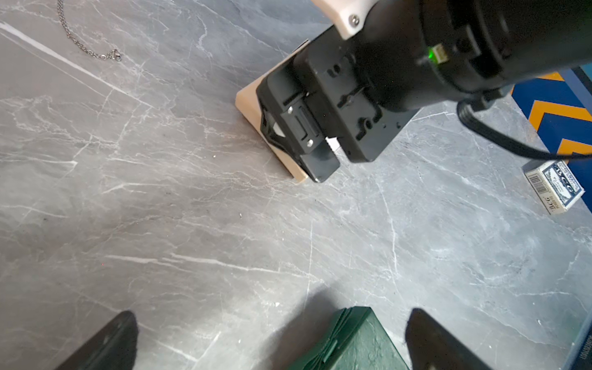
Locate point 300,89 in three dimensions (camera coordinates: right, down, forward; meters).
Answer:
(0.002, -0.050, 0.153)

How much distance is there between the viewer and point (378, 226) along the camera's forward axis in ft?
0.95

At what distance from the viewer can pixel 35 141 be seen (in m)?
0.18

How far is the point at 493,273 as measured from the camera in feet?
1.13

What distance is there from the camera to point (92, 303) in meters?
0.17

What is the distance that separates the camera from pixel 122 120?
0.21 meters

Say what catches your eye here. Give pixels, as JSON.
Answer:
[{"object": "necklace", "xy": [61, 3]}]

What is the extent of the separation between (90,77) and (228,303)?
0.20 m

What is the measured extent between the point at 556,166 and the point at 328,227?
16.96 inches

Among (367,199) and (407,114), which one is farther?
(367,199)

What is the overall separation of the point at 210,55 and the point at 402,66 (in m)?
0.20

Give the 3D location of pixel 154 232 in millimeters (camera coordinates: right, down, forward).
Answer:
(-102, 32, 194)

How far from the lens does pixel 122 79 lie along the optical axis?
0.22 m

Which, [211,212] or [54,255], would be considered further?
[211,212]

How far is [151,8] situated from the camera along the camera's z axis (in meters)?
0.25

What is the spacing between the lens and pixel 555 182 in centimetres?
44.5

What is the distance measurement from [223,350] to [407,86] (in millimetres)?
190

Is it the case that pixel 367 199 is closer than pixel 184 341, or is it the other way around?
pixel 184 341
